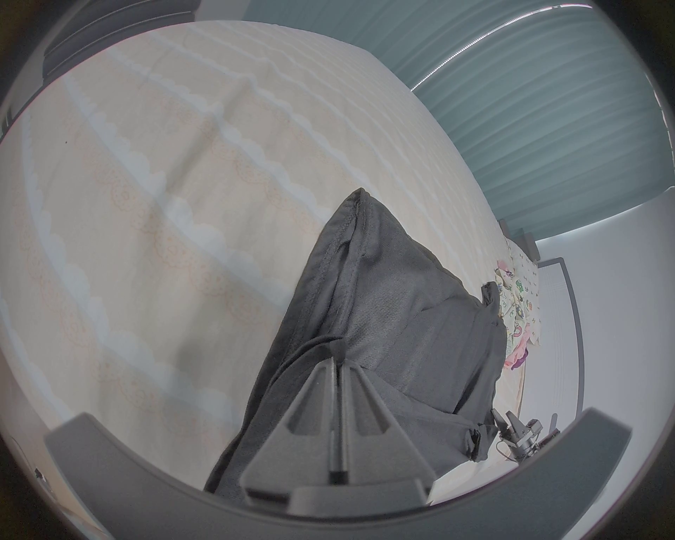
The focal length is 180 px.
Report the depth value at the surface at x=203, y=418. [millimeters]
roughly 70 mm
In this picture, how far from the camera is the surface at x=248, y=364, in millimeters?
roughly 94 mm
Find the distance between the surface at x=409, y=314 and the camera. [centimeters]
roughly 15.4 cm
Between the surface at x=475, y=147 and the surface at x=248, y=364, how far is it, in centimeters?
roughly 170.1 cm
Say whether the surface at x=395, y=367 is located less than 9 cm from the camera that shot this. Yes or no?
no
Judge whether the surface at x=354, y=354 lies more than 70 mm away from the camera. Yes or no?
yes
